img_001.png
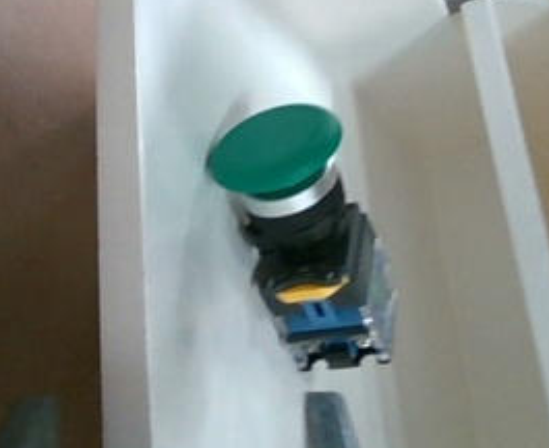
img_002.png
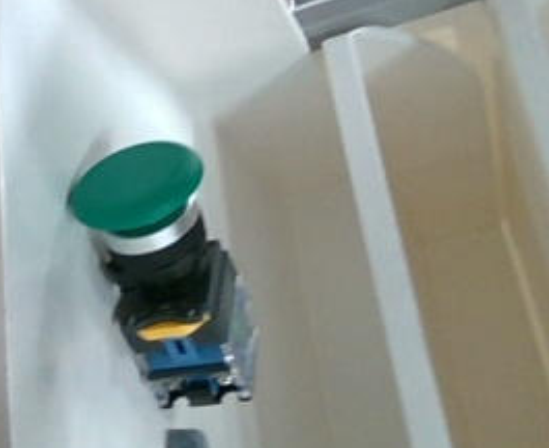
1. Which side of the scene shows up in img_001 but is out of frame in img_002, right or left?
left
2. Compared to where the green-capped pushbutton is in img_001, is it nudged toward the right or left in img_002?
left
